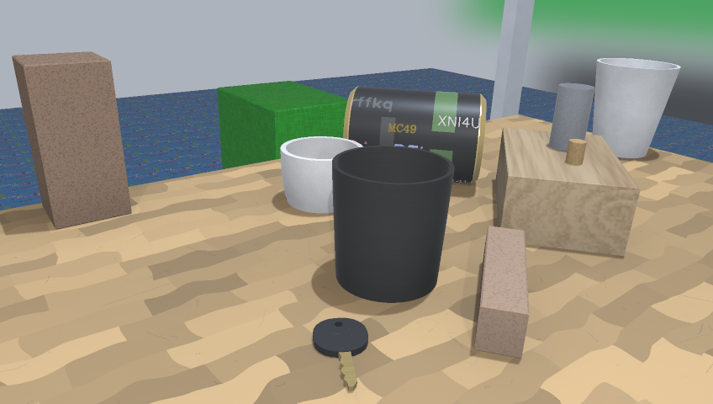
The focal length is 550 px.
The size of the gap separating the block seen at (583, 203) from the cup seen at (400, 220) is 59 mm.
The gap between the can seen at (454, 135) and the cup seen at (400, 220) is 105 mm.
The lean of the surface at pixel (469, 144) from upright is 9°.
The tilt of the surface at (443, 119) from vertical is 37°.
